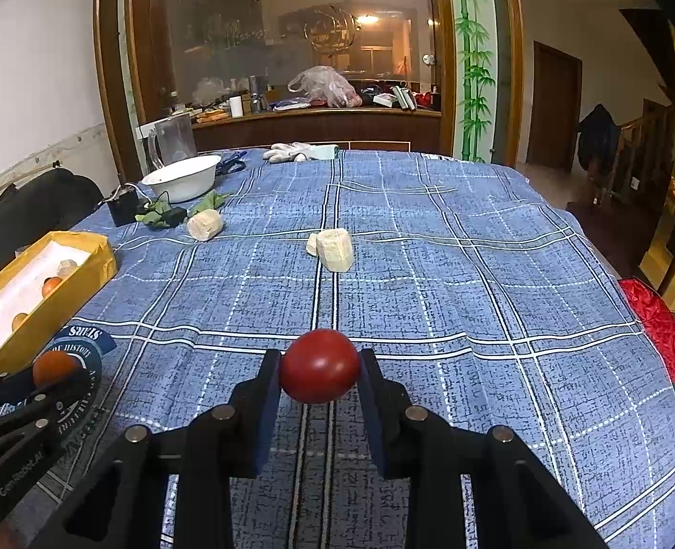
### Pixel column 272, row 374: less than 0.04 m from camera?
No.

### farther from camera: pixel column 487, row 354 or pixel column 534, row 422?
Pixel column 487, row 354.

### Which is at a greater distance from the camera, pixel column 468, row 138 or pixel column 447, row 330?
Pixel column 468, row 138.

